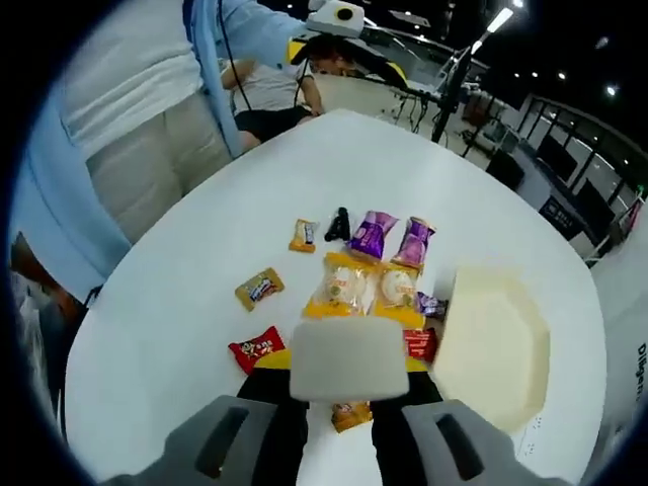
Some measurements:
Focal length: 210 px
1. Find the distance between pixel 457,376 and the camera. Answer in a sentence.
I'd say 16.1 cm.
2. Camera distance of pixel 342,298? Tell me briefly.
Depth: 18.4 cm.
3. What is the depth separation between pixel 455,233 and pixel 441,164, the farther of the two? Answer in a sentence.
Pixel 441,164 is farther by 14.4 cm.
4. Pixel 315,416 — depth? Answer in a sentence.
That's 13.4 cm.
